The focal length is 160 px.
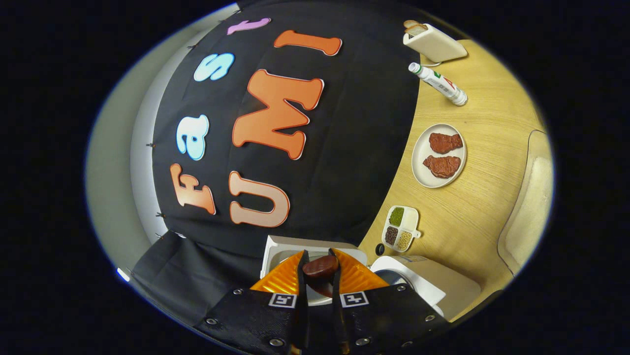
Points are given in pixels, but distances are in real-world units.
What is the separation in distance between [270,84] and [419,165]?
61.8 centimetres

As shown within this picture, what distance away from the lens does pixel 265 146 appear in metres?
0.596

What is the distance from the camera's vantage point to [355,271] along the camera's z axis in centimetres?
9.6

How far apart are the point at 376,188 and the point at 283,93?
0.614m

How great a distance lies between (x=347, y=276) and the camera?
9.0 centimetres

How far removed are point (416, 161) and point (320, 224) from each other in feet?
1.855

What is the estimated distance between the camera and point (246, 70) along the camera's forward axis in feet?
1.485

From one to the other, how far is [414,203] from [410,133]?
0.305 meters

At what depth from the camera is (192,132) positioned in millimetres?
533

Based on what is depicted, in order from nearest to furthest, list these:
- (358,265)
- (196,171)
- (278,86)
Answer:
1. (358,265)
2. (278,86)
3. (196,171)

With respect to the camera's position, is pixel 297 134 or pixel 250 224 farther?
pixel 250 224

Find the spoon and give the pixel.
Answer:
(321,268)

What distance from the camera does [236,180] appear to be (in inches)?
25.57

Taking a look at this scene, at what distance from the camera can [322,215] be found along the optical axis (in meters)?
0.764

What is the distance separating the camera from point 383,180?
0.699 m

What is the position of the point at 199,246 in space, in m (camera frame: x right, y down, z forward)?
(-0.733, 0.464, 0.699)

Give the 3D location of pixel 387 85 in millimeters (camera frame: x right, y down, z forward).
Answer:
(292, -453, 505)

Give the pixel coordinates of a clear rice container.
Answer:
[529, 197]

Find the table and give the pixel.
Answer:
[487, 113]

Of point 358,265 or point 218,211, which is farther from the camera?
point 218,211

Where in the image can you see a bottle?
(438, 83)
